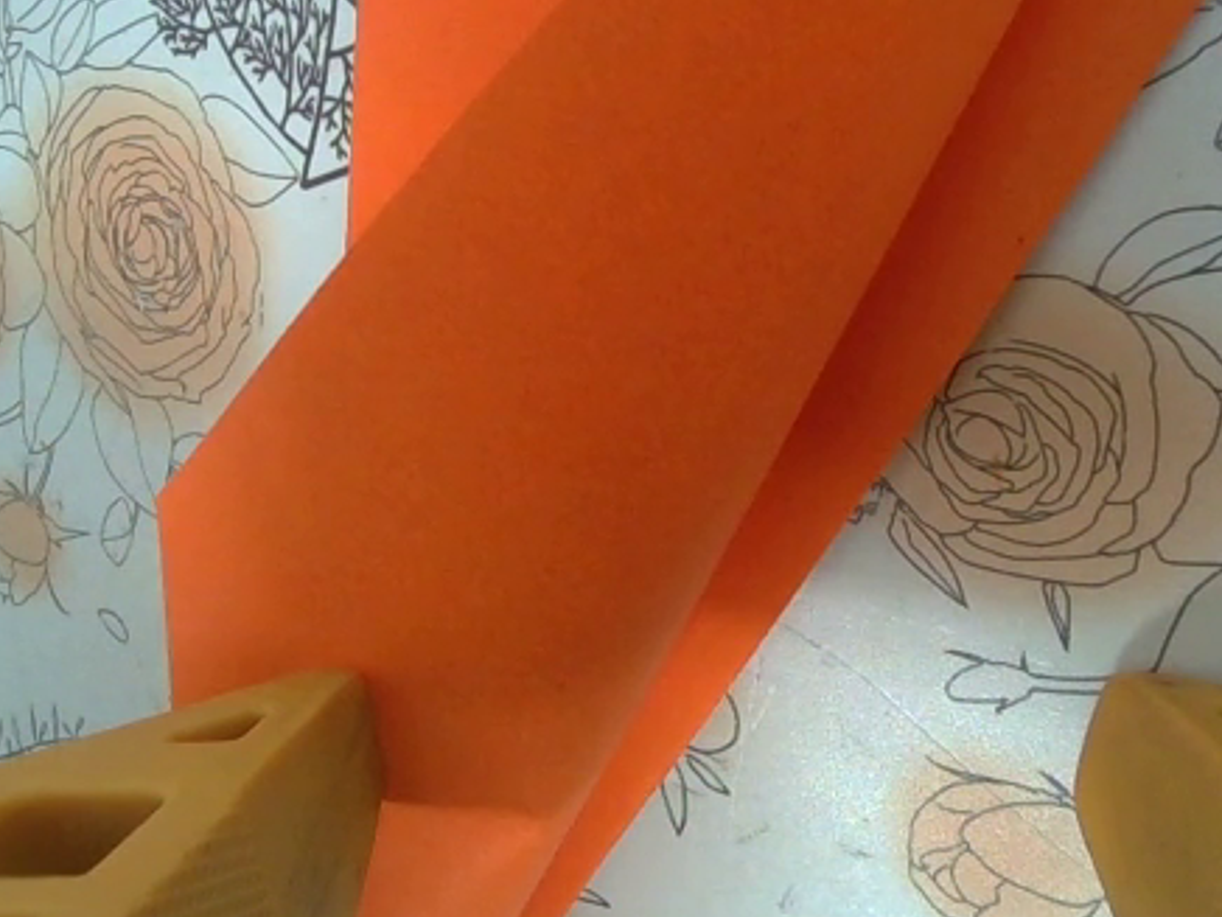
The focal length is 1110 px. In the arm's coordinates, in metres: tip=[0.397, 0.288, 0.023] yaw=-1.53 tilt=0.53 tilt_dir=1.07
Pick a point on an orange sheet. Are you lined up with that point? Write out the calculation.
Orange sheet: at (561, 354)
Spot straight below the gripper: (799, 665)
Error right in the picture: about -0.011 m
Error up in the picture: about 0.033 m
Picture right, in the arm's axes = (cos(yaw), sin(yaw)) = (cos(-1.53), sin(-1.53)) = (0.041, -0.999)
Picture up, in the arm's axes = (-sin(yaw), cos(yaw)) = (0.999, 0.041)
Move = error right * picture right + error up * picture up = -0.011 * (0.041, -0.999) + 0.033 * (0.999, 0.041) = (0.033, 0.012) m
Goal = tip + move = (0.397, 0.288) + (0.033, 0.012) = (0.430, 0.300) m
Distance to move = sqrt(0.033^2 + 0.012^2) = 0.035 m
Lined up (within 0.02 m)? 0.035 >= 0.02, so no
